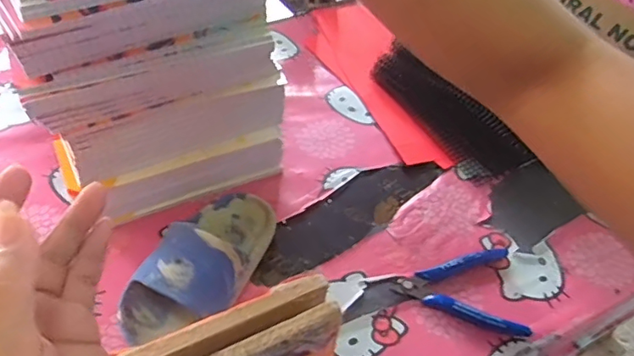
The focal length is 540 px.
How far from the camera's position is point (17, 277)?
0.20m

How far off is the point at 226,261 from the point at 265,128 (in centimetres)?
14.5

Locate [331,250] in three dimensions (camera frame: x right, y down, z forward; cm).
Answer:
(1.4, 7.0, 51.6)

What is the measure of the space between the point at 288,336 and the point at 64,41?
0.26 metres

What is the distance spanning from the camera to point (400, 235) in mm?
527

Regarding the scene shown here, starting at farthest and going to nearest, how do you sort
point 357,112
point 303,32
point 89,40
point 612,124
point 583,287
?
point 303,32 > point 357,112 > point 583,287 > point 89,40 > point 612,124

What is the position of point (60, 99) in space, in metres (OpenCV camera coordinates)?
(-0.191, -0.058, 0.399)

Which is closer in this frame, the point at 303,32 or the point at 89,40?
the point at 89,40

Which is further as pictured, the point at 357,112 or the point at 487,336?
the point at 357,112

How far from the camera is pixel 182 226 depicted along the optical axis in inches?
17.43

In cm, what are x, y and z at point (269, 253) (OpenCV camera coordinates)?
(-4.5, 7.1, 50.6)

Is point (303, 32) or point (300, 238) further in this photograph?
point (303, 32)

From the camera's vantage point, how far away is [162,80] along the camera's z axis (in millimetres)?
431

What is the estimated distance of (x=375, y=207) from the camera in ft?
1.82

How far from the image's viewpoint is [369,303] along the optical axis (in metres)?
0.48

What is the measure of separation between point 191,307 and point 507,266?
297 mm

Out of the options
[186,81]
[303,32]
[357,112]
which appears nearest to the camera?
[186,81]

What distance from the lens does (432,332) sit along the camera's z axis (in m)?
0.47

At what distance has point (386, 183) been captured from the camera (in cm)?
57.6

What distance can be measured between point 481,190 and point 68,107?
1.356ft

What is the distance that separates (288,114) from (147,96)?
22.7 centimetres

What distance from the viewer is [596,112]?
276 millimetres

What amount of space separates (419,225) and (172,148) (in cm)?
25.2
